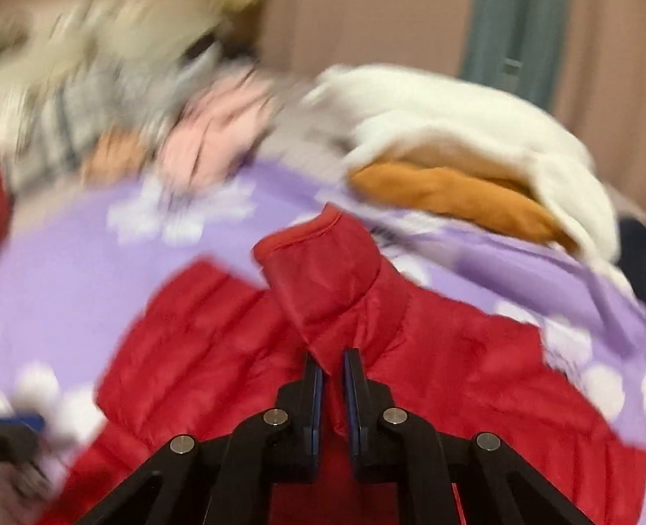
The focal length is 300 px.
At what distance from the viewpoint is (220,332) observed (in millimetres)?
216

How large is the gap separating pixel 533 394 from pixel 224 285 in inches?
11.77

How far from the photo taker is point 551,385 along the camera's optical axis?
213 mm

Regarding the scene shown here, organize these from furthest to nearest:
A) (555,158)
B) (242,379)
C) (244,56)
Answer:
(244,56)
(555,158)
(242,379)

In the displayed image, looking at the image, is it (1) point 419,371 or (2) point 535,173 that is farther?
(2) point 535,173

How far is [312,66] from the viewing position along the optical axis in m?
1.169

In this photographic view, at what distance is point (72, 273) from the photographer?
1.069 feet

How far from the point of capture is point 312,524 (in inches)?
4.55

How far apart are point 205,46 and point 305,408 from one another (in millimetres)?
1418

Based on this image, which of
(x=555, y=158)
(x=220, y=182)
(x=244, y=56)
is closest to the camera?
(x=555, y=158)

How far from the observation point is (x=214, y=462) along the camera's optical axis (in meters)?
0.062

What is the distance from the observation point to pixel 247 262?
0.374 meters

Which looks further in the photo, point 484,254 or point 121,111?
point 121,111

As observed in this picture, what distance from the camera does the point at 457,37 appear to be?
808mm

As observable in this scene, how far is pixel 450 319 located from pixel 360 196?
0.244 m

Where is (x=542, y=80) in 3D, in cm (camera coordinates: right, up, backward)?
(74.7, 65.0, -70.2)

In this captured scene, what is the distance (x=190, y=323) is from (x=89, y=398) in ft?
0.447

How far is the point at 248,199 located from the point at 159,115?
0.881ft

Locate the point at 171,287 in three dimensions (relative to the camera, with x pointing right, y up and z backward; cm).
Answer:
(-13.5, -2.1, -24.6)

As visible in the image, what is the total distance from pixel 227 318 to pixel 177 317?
4.5cm

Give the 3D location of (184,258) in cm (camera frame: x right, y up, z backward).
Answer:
(-18.3, 0.7, -37.2)

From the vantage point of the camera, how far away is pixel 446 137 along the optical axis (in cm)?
36.6

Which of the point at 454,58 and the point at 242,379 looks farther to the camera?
the point at 454,58
